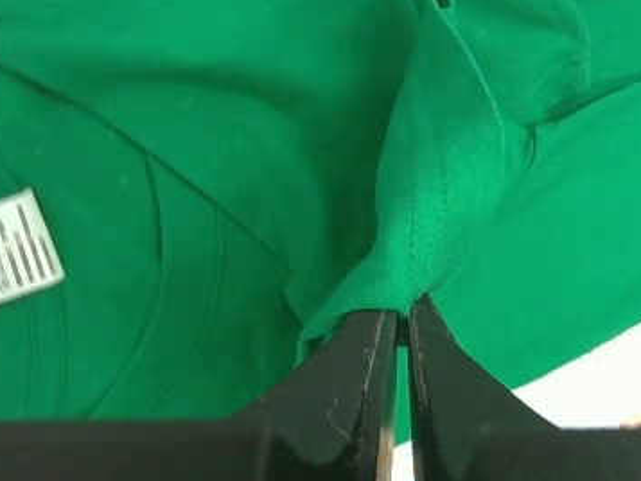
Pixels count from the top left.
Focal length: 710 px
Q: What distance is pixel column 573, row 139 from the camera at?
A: 0.303 meters.
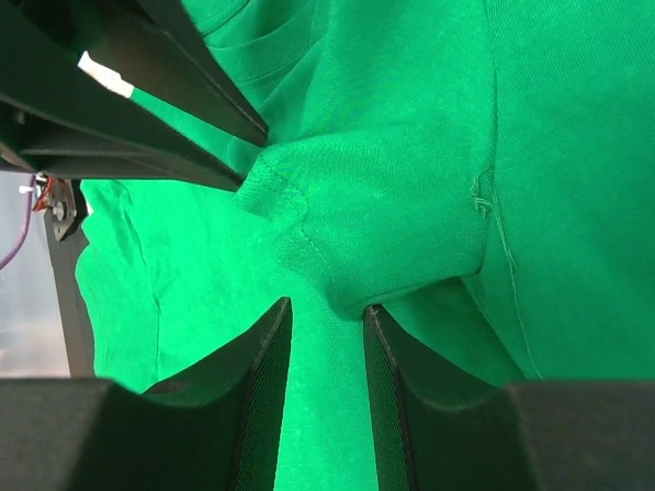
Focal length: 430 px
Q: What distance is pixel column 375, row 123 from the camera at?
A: 0.154 meters.
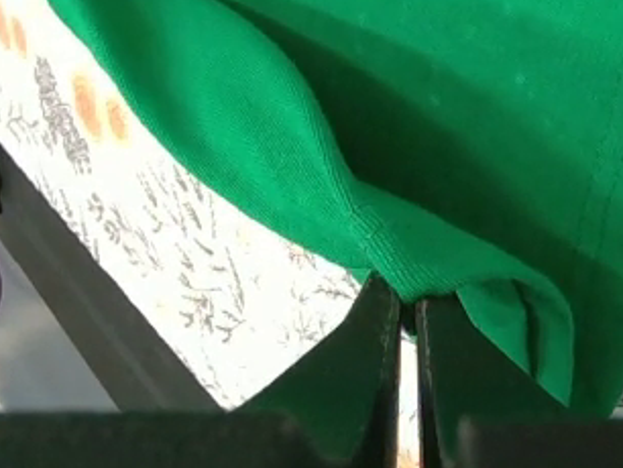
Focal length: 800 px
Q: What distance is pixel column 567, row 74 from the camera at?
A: 0.152 meters.
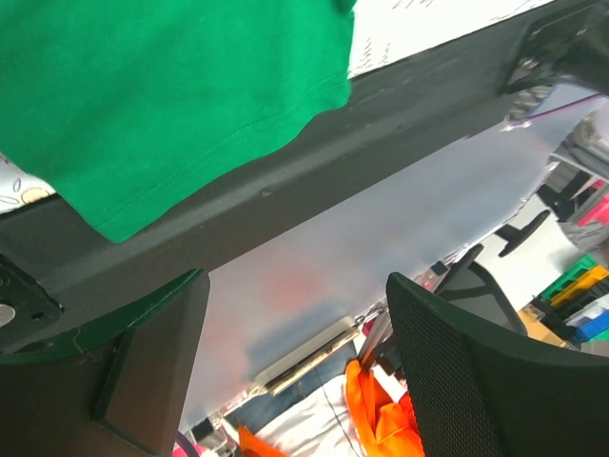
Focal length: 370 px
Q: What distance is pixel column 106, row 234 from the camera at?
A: 0.199 meters.
